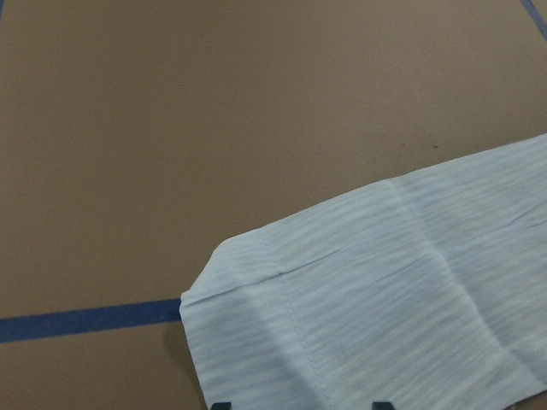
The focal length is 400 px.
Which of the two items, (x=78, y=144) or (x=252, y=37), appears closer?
(x=78, y=144)

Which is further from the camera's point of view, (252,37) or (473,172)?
(252,37)

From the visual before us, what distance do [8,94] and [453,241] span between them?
25.2 centimetres

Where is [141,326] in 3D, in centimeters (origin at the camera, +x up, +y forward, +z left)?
(-5.2, 17.2, 5.7)

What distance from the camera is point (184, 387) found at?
0.164 m

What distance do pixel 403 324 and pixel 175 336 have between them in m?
0.106

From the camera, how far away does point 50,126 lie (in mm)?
208

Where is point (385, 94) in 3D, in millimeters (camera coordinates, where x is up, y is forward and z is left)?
(73, 258, -72)

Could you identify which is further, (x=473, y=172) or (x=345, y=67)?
(x=345, y=67)

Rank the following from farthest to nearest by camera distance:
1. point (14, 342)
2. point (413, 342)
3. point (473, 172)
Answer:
point (473, 172) > point (413, 342) > point (14, 342)

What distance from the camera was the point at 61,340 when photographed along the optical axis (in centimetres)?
16.4

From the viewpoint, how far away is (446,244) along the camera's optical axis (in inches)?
8.38

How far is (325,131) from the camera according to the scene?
23.6 cm

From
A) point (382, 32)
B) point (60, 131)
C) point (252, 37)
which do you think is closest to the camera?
point (60, 131)

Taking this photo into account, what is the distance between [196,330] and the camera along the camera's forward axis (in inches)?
6.72

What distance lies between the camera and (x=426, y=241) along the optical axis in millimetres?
212

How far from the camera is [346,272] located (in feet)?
0.644

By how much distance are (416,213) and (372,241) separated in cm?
3.3

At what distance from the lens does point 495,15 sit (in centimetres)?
31.8

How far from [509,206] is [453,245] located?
50 mm

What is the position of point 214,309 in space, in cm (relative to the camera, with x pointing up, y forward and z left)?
(-4.5, 17.5, 2.6)

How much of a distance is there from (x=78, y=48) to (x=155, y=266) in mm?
145

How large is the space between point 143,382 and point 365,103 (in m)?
0.198
